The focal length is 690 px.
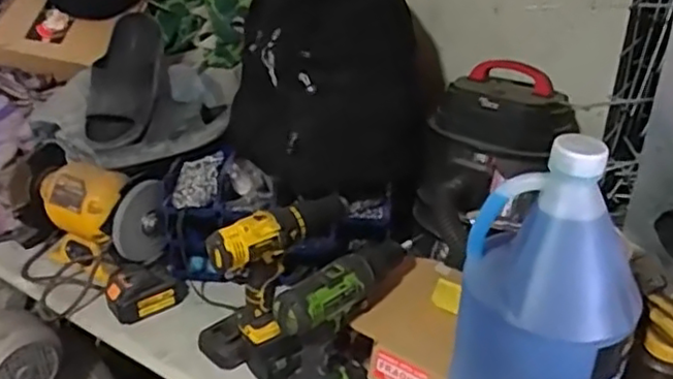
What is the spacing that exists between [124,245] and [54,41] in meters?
0.483

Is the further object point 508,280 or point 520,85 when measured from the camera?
point 520,85

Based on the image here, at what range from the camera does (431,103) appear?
125.2 cm

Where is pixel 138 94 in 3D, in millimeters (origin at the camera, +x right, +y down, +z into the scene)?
(-374, -180, 1293)

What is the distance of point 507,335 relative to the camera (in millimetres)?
555

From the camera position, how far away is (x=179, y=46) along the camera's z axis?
1.473 metres

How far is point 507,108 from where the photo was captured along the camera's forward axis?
114.6 cm

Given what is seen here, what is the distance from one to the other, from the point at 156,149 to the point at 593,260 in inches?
36.12

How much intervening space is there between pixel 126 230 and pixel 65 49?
455 millimetres

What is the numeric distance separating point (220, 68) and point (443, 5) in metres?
0.477

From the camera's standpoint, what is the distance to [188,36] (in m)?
1.430

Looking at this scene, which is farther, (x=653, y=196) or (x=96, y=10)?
(x=96, y=10)

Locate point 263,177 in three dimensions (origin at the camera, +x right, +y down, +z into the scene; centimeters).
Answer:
(-13.8, -2.4, 129.7)

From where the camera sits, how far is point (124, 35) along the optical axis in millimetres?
1360

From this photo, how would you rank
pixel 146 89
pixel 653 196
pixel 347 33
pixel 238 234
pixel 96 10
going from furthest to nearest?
pixel 96 10 > pixel 146 89 > pixel 347 33 > pixel 238 234 > pixel 653 196

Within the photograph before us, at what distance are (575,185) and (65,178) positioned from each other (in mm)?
1036

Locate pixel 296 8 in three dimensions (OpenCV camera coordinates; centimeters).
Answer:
(-7.3, -33.1, 124.8)

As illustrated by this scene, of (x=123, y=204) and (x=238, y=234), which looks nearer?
(x=238, y=234)

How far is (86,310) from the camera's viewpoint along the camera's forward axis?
1246 mm

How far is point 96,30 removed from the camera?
4.663 feet

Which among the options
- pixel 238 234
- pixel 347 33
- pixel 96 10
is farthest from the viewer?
pixel 96 10

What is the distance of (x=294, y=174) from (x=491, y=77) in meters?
0.408

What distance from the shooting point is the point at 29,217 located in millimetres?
1370
